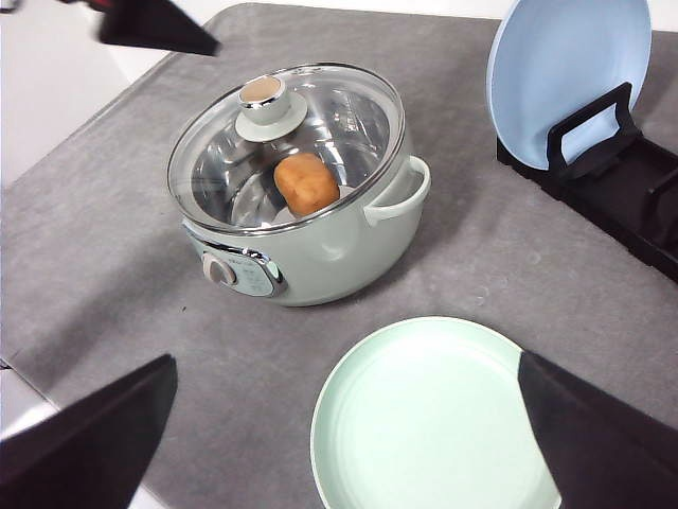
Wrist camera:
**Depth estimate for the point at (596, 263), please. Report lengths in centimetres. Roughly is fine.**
Roughly 46 cm

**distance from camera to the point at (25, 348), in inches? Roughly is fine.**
Roughly 22 in

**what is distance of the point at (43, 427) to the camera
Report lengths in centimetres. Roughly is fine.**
Roughly 8 cm

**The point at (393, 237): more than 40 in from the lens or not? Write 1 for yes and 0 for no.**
0

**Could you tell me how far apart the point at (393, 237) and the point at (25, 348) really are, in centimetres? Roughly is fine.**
Roughly 46 cm

